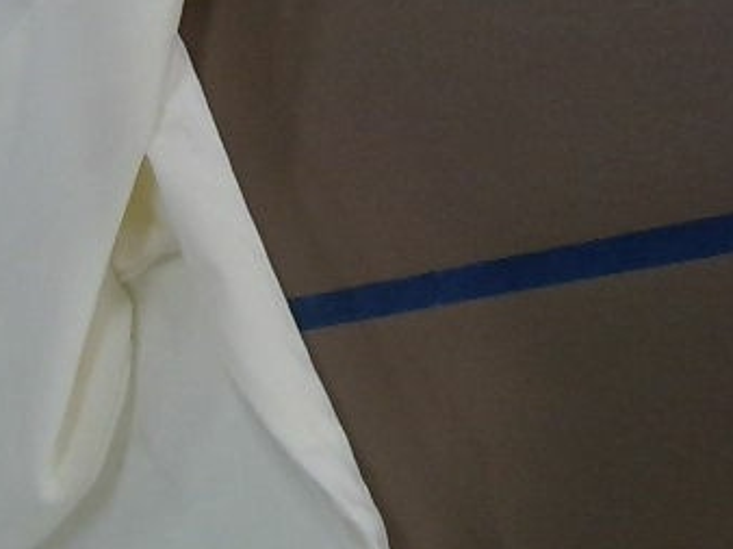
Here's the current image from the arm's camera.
At what distance from the camera does the spot at pixel (499, 406) appear? Tell me briefly. Close to 27.9 centimetres.
Distance of the spot at pixel (283, 543) relative to the spot at pixel (491, 235)? Tell me briefly. Looks like 10.2 centimetres.
what depth is the spot at pixel (675, 356) at
Tell me briefly. The camera is 26.4 centimetres from the spot at pixel (675, 356).
what is distance between the spot at pixel (363, 107) and the spot at pixel (499, 406)
Tell me briefly. It comes to 9.4 centimetres.
